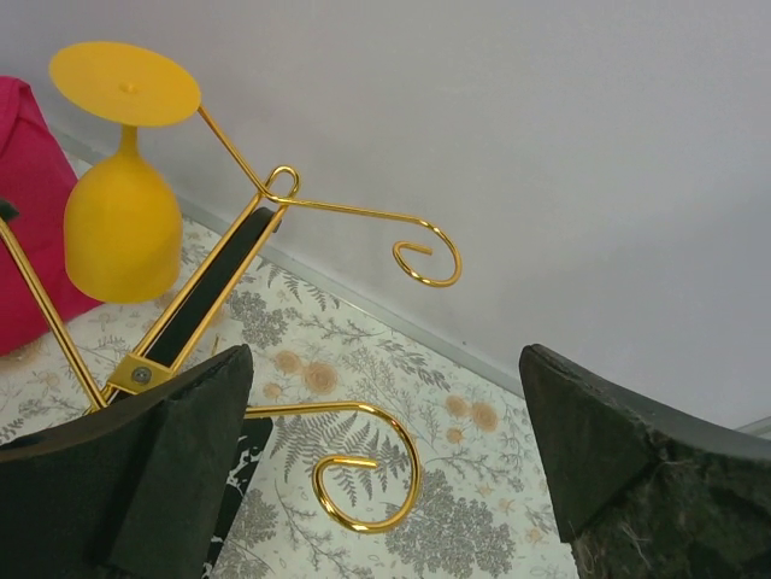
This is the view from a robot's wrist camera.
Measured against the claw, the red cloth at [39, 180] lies left.
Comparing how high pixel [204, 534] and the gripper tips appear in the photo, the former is lower.
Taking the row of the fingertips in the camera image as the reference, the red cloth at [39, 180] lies above it.
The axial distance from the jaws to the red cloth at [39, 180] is 26.3 centimeters.
